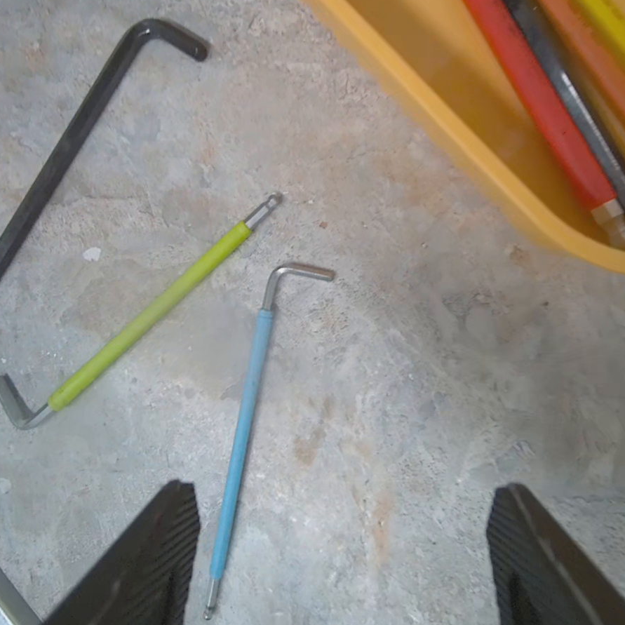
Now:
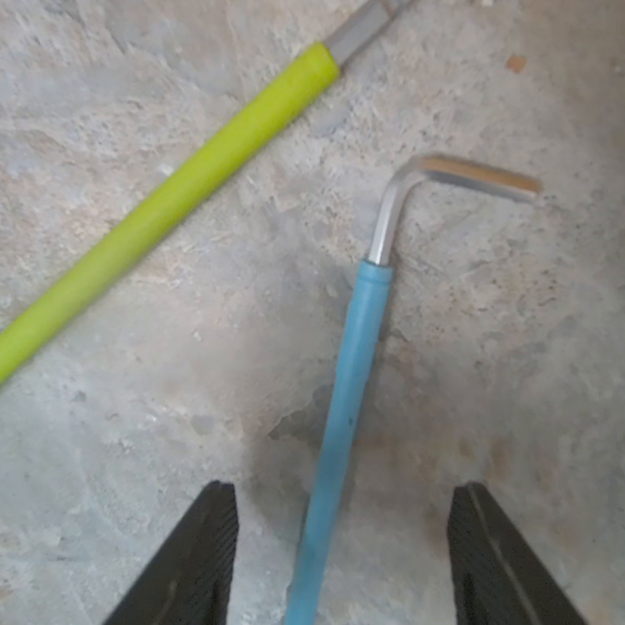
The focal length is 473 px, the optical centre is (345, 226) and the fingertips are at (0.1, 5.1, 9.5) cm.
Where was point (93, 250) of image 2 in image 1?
[147, 309]
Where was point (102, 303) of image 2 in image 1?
[149, 334]
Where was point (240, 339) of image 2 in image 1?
[209, 349]
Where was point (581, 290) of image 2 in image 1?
[358, 321]
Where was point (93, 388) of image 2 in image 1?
[141, 376]
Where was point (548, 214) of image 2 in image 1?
[341, 286]
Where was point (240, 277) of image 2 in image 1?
[210, 320]
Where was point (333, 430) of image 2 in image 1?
[248, 391]
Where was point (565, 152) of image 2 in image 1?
[346, 260]
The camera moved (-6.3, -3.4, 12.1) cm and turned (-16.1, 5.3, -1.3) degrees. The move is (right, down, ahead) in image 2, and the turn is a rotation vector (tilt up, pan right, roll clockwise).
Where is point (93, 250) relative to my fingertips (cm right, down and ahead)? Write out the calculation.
In image 1: (147, 309)
Lens distortion: small, but non-square pixels can throw off triangulation
Estimated depth ≈ 10.0 cm
Right of the camera = (x − centre x) × depth ÷ focal length = (93 − 345) × 10.0 ÷ 473 = -5.3 cm
Down from the camera = (y − centre y) × depth ÷ focal length = (250 − 226) × 10.0 ÷ 473 = 0.5 cm
Offset = (right, down, depth) − fingertips = (-5.3, 0.5, 10.0) − (0.1, 5.1, 9.5) = (-5.4, -4.6, 0.5) cm
Between the fingers? no
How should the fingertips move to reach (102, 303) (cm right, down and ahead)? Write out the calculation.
In image 1: (149, 334)
Lens distortion: small, but non-square pixels can throw off triangulation
Estimated depth ≈ 10.5 cm
Right of the camera = (x − centre x) × depth ÷ focal length = (102 − 345) × 10.5 ÷ 473 = -5.4 cm
Down from the camera = (y − centre y) × depth ÷ focal length = (303 − 226) × 10.5 ÷ 473 = 1.7 cm
Offset = (right, down, depth) − fingertips = (-5.4, 1.7, 10.5) − (0.1, 5.1, 9.5) = (-5.5, -3.4, 1.0) cm
Between the fingers? no
